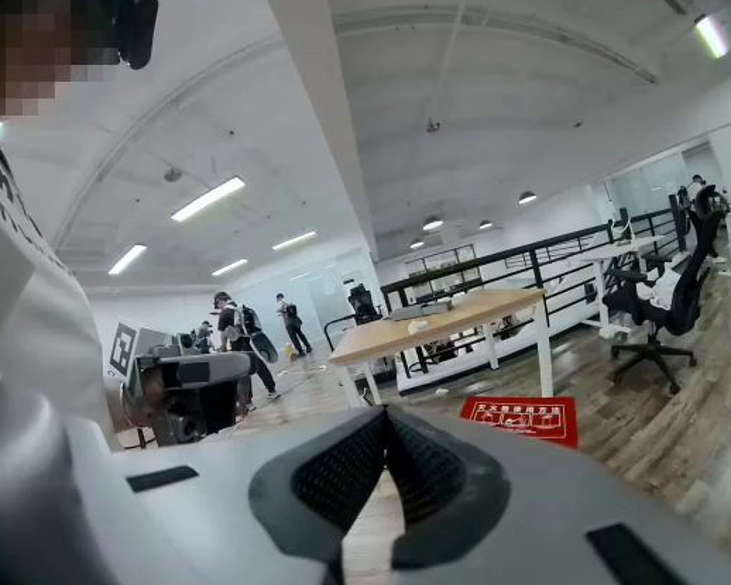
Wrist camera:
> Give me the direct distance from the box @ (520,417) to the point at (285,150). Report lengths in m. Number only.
4.12
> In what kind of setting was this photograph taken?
It was taken in a spacious indoor room resembling an office or workspace, with wood-look flooring and white walls.
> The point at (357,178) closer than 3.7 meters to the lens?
Yep.
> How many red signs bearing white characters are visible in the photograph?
One
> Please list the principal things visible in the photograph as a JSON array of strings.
["gripper jaws", "table with a light wooden top", "black office chair", "black metal railing", "red sign with white Chinese characters", "ceiling lights", "people in the background", "black-and-white square marker", "white desk"]
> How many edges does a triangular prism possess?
Nine edges
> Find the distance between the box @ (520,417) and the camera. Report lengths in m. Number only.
0.47
